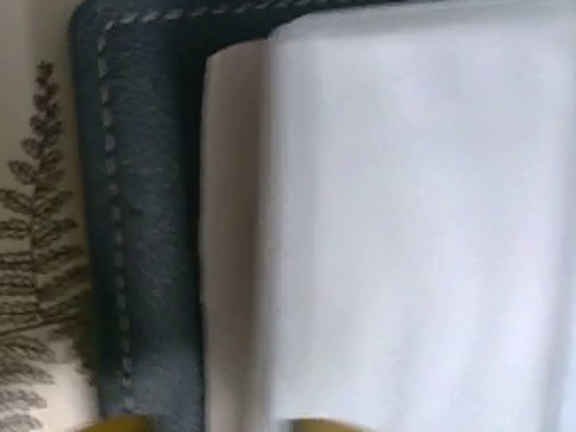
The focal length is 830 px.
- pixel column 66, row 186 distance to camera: 100 mm
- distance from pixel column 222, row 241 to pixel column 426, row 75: 35 mm
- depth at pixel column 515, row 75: 119 mm
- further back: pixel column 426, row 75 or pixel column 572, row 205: pixel column 572, row 205
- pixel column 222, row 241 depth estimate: 111 mm
